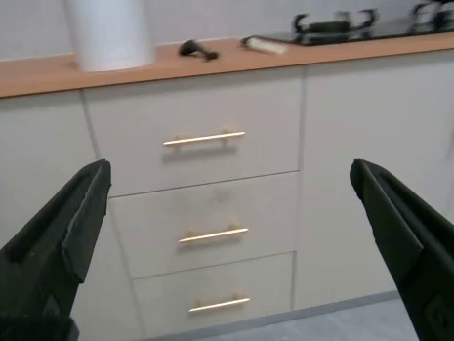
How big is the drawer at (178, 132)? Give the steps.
Actual size ≈ 40.7 cm
Opposite edges: (98, 143), (297, 118)
Size in pixels = √((297 - 98)² + (143 - 118)²) = 201 px
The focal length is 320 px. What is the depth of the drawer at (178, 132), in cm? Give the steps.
Depth = focal length × actual size / size in pixels = 320 × 40.7 / 201 = 64.8 cm
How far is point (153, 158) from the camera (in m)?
0.643
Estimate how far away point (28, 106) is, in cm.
54.7
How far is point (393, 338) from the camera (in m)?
0.934
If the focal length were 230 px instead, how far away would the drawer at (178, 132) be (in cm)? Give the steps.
Depth = focal length × actual size / size in pixels = 230 × 40.7 / 201 = 46.6 cm
